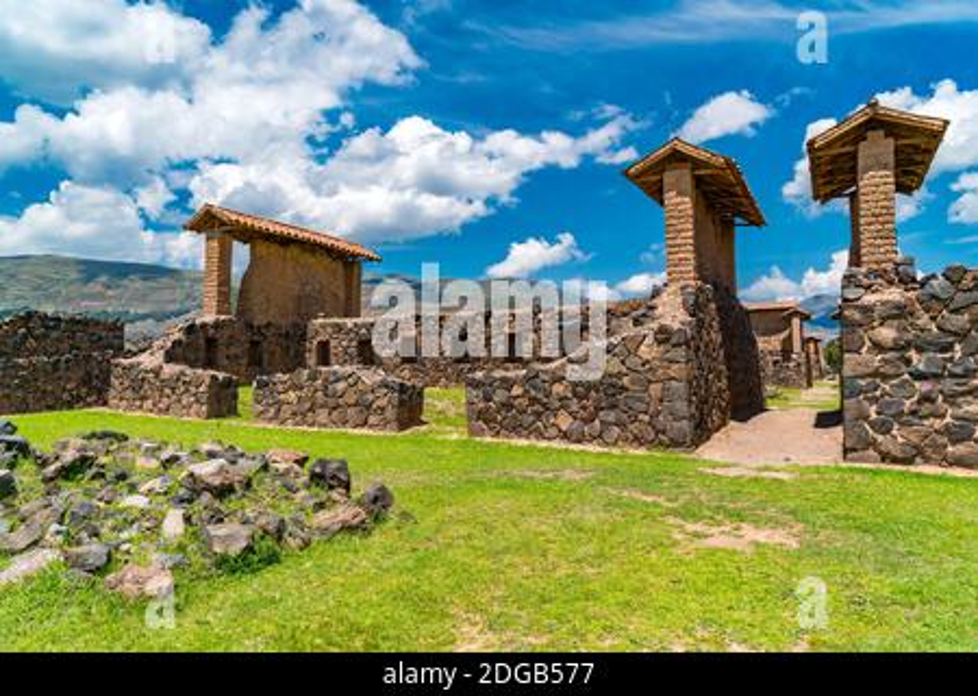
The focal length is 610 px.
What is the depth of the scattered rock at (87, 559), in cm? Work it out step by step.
Opposite edges: (63, 557), (111, 557)
True span ≈ 37.0 cm
Span in the image = 111 − 63 = 48 px
Distance from the camera = focal length × true span ÷ span in the image = 610 × 37.0 ÷ 48 = 470.2 cm
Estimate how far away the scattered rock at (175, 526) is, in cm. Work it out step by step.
Opposite edges: (173, 508), (173, 539)
True span ≈ 27.2 cm
Span in the image = 539 − 508 = 31 px
Distance from the camera = focal length × true span ÷ span in the image = 610 × 27.2 ÷ 31 = 535.2 cm
